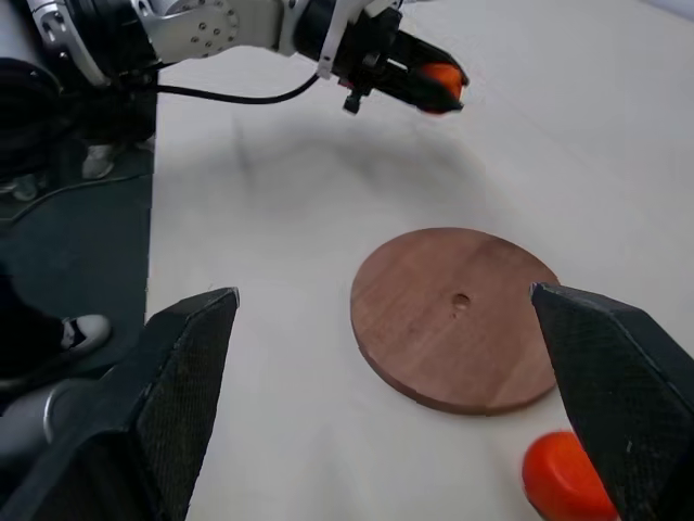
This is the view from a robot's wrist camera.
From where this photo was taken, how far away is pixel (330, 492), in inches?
Roughly 8.2 inches.

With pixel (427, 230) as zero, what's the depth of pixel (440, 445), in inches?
Roughly -4.1 inches.

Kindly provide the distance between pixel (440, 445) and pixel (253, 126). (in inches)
Roughly 14.3 inches.

